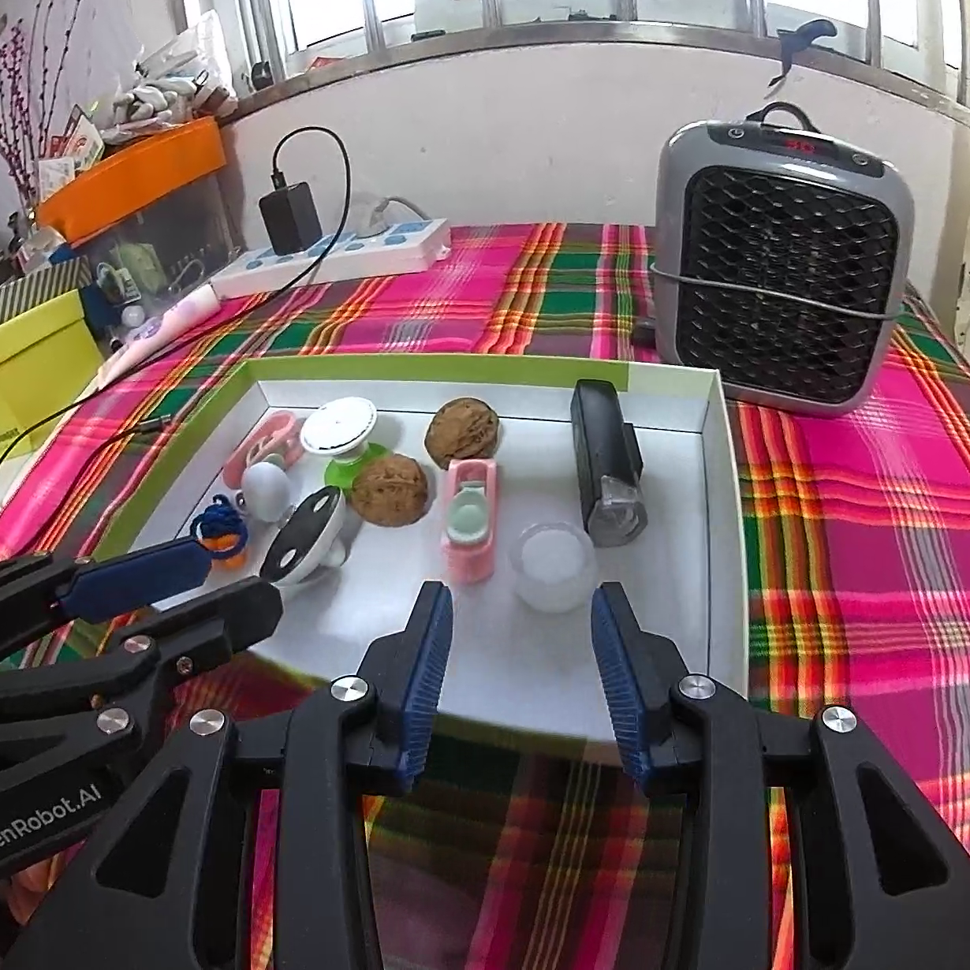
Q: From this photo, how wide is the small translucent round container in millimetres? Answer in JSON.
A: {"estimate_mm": 27}
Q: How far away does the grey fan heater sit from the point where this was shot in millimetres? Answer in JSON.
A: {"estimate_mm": 153}
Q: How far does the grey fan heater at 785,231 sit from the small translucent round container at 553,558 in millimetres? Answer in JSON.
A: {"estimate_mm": 156}
